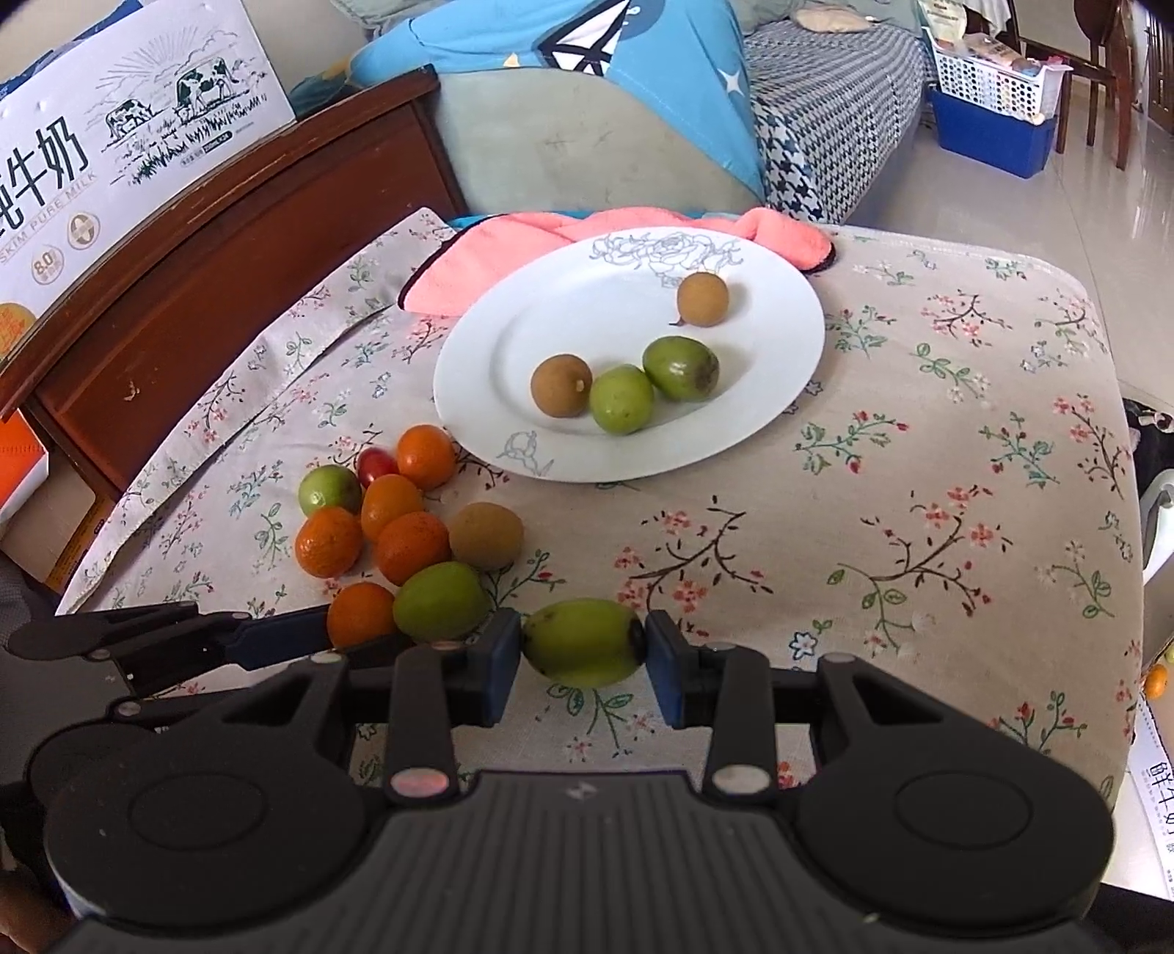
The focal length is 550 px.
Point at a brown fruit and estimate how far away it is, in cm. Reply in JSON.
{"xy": [560, 382], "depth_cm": 23.9}
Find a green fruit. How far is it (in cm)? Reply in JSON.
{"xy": [577, 641], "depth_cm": 12.9}
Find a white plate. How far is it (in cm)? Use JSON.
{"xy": [593, 299], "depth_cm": 31.2}
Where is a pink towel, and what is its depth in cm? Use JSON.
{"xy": [495, 246], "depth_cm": 36.6}
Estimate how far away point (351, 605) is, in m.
0.197
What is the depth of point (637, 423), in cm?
22.5
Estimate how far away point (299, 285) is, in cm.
41.2
